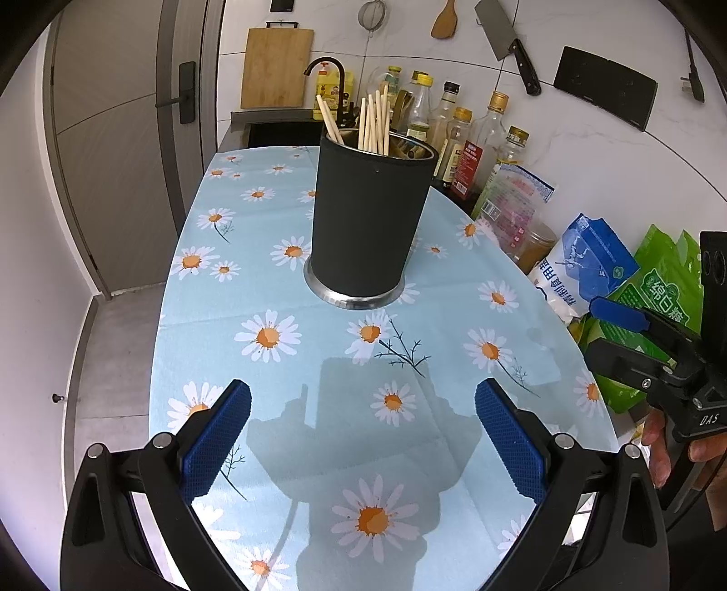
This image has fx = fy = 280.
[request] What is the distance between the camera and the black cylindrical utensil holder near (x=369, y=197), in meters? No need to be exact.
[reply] 0.21 m
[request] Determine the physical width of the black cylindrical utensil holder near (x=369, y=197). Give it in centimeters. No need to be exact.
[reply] 10 cm
